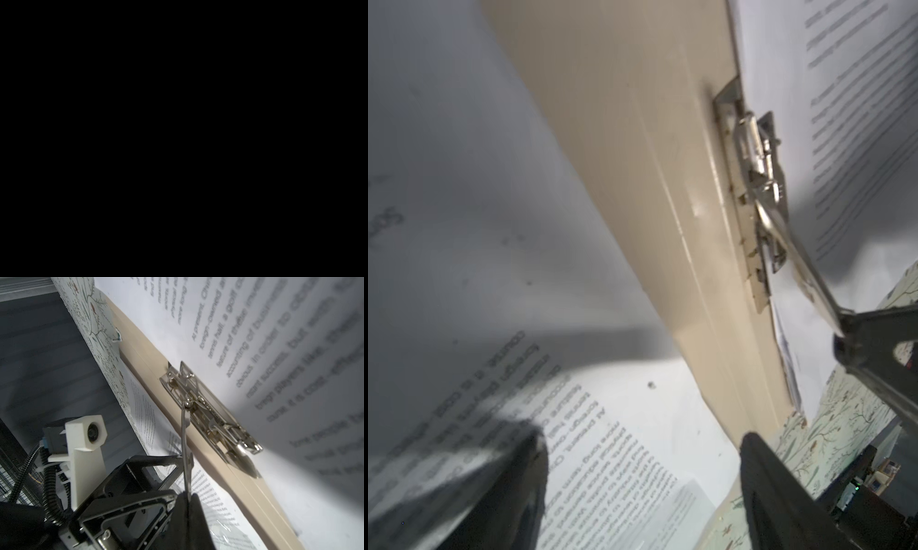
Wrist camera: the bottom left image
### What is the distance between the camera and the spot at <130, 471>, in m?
0.223

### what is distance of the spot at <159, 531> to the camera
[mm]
150

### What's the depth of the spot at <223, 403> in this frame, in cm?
9.2

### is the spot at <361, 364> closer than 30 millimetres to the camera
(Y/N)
N

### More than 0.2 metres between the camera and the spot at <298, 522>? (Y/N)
N

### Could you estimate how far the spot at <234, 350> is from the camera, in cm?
6.9

